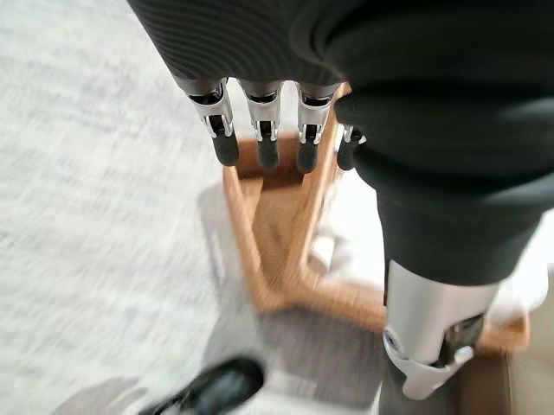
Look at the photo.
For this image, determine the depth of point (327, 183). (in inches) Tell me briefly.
Seen from the camera, point (327, 183) lies at a depth of 13.5in.

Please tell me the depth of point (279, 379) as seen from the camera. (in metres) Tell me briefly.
The camera sees point (279, 379) at a depth of 0.446m.

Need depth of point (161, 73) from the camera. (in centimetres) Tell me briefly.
The z-distance from the camera to point (161, 73) is 63.7cm.

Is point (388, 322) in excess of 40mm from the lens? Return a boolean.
true

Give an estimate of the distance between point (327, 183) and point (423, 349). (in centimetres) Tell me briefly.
Between point (327, 183) and point (423, 349), the distance is 27.6cm.

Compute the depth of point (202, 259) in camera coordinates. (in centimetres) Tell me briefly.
Point (202, 259) has a depth from the camera of 49.4cm.

